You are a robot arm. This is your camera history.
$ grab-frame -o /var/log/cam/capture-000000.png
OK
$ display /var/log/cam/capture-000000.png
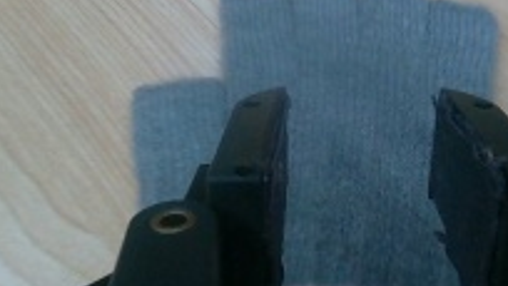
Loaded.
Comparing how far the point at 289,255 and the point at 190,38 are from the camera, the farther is the point at 190,38.
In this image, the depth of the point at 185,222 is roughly 72 millimeters.
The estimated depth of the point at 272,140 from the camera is 85 millimeters.
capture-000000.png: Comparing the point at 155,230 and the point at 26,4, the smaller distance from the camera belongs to the point at 155,230.
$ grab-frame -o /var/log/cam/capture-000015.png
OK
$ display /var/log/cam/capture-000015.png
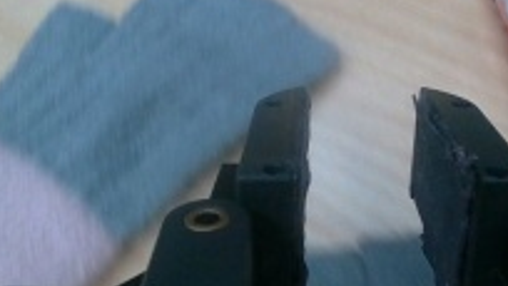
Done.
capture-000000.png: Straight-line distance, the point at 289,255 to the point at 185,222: 59 millimeters.
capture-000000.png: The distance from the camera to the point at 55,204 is 165 millimeters.
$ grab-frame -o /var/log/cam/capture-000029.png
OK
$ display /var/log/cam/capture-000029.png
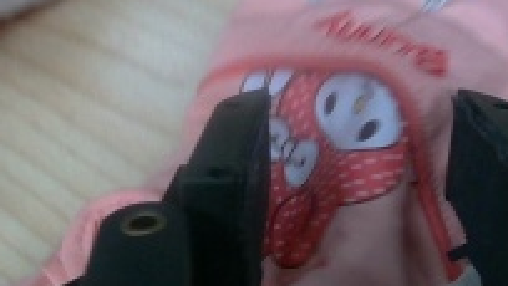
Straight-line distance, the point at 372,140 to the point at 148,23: 100 millimeters.
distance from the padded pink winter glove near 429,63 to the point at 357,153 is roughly 29 millimeters
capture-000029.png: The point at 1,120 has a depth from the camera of 167 millimeters.
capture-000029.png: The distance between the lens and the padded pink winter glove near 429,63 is 114 millimeters.
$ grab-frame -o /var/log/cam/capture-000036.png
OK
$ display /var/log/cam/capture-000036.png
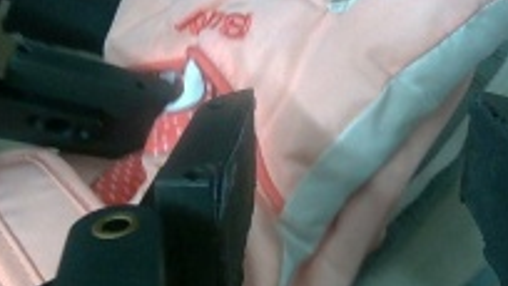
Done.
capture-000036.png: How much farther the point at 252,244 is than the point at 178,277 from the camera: 29 millimeters.
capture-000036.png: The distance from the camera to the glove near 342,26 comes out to 105 millimeters.
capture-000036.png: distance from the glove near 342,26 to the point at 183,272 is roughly 57 millimeters
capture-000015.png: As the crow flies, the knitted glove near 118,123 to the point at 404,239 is 102 millimeters.
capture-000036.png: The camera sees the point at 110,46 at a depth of 159 millimeters.
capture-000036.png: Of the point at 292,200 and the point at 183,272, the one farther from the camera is the point at 292,200.
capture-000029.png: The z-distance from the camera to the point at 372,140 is 104 millimeters.
